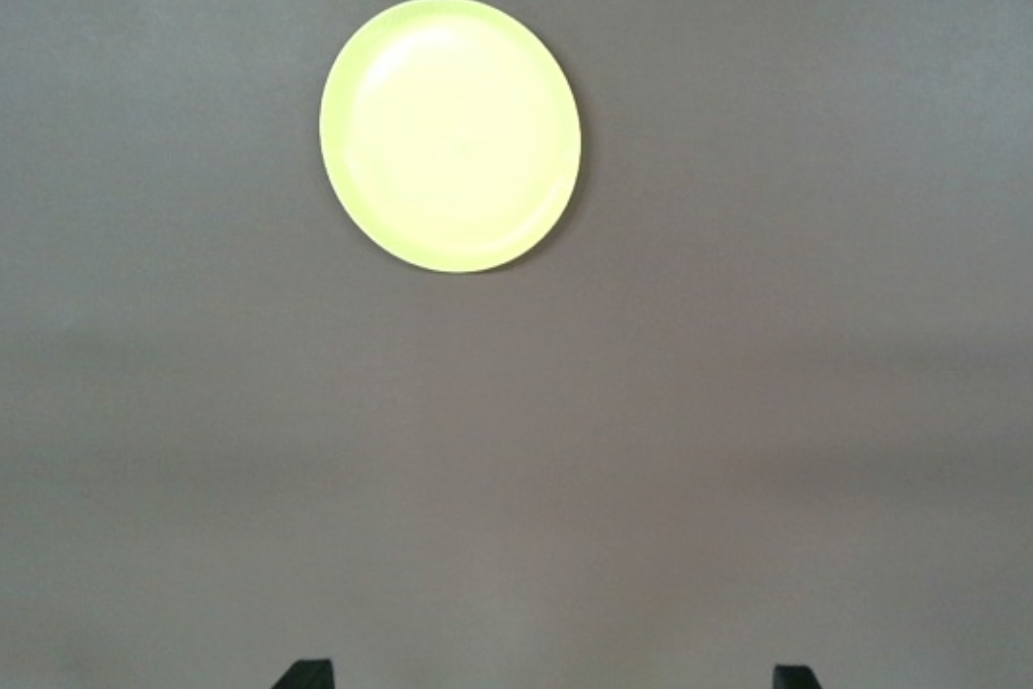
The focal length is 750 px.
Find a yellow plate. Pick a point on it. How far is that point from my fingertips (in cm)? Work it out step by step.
Where the fingertips would meet: at (561, 684), depth: about 16.4 cm
Yellow plate: at (449, 126), depth: about 53.7 cm
Ahead = object depth - fingertip depth = 53.7 - 16.4 = 37.3 cm
Right of the fingertips: about -10.6 cm
Down from the fingertips: about -26.7 cm
Straight-line distance = sqrt(ahead^2 + right^2 + down^2) = sqrt(37.3^2 + (-10.6)^2 + (-26.7)^2) = 47.1 cm
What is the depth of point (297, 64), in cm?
52.6
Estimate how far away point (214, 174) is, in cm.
55.0
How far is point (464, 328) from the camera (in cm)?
59.1
